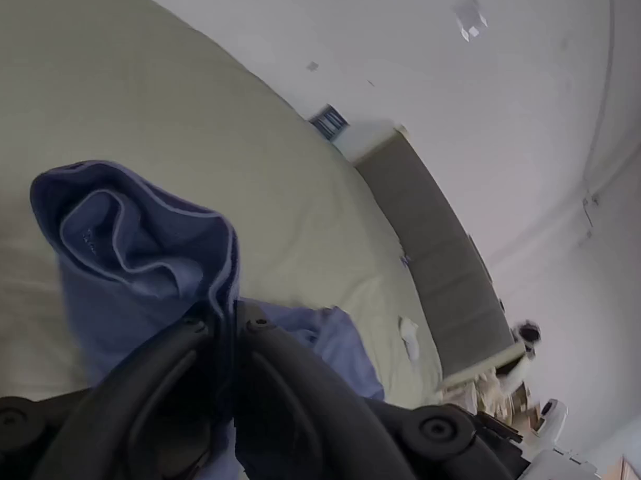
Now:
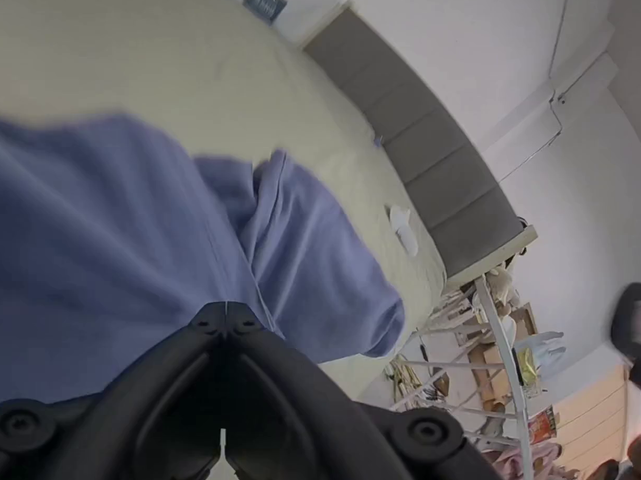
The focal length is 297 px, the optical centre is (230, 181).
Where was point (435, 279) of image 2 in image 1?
[431, 377]
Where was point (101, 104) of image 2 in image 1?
[248, 275]
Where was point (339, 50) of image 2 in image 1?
[385, 173]
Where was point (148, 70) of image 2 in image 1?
[264, 242]
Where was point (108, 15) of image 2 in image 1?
[240, 194]
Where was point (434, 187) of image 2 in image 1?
[445, 303]
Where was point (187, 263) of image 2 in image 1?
hidden
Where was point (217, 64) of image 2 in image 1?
[298, 220]
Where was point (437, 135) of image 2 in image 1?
[455, 259]
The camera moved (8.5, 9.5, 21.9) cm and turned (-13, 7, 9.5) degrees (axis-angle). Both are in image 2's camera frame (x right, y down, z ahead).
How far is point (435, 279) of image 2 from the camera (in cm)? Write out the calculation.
Same point in image 1: (431, 377)
Lens distortion: too large to triangulate
Depth ≈ 64.2 cm
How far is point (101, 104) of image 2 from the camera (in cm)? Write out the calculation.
Same point in image 1: (248, 275)
Lens distortion: too large to triangulate
Depth ≈ 20.6 cm
